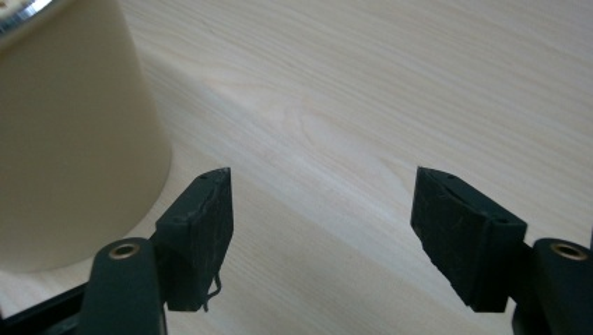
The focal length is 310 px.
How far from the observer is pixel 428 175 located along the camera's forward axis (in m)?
0.09

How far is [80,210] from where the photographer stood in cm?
15.3

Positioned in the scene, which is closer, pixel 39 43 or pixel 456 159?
pixel 39 43

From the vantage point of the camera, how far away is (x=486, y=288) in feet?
0.23

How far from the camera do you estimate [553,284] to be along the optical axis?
55mm

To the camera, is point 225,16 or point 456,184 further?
point 225,16

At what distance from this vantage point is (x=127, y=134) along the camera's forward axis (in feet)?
0.51

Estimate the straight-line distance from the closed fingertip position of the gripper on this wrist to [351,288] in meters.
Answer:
0.10

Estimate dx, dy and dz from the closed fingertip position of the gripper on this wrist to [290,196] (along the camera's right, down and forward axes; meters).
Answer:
(-0.013, 0.013, 0.092)

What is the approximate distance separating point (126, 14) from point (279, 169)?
0.717 ft

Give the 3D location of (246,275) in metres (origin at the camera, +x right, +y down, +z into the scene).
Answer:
(-0.029, 0.064, 0.178)

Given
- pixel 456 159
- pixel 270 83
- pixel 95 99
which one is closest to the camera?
pixel 95 99

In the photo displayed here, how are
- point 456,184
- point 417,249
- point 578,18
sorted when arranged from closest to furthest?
point 456,184 < point 417,249 < point 578,18

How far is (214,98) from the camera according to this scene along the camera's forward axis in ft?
0.79

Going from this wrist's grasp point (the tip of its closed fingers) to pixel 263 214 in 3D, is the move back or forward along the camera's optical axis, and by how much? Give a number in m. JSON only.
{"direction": "forward", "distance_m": 0.084}

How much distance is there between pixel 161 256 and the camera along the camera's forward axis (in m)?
0.07

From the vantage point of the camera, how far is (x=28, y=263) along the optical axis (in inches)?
6.50

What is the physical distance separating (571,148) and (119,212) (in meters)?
0.33

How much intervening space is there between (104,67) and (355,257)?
164 mm

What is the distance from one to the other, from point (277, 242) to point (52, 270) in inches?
5.23

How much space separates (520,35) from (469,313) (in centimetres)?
28.7

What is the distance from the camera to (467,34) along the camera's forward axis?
0.30m

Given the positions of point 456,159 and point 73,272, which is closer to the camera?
point 73,272

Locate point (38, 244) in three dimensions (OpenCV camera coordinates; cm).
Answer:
(-13.2, 4.0, 15.5)

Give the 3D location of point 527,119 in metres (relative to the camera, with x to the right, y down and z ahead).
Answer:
(0.194, -0.040, 0.252)

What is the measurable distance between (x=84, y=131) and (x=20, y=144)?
23 mm

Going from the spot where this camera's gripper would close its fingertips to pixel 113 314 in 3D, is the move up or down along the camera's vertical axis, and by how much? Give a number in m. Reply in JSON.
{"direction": "down", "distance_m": 0.017}
